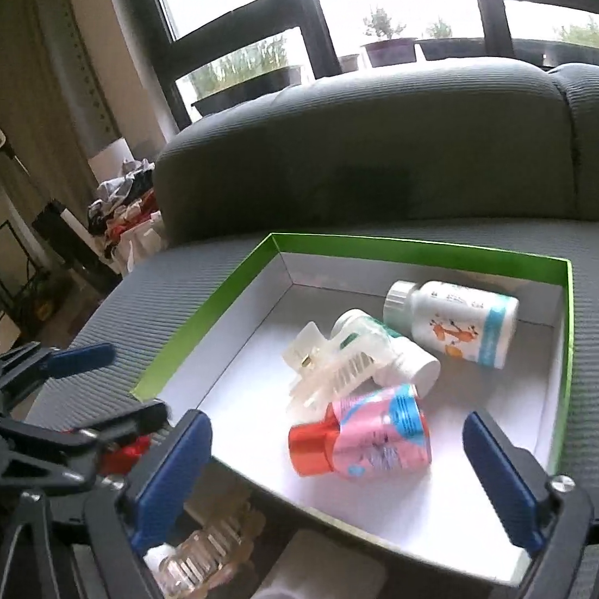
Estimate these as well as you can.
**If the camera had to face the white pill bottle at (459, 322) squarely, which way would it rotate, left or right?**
Right

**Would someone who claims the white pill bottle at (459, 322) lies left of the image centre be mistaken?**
Yes

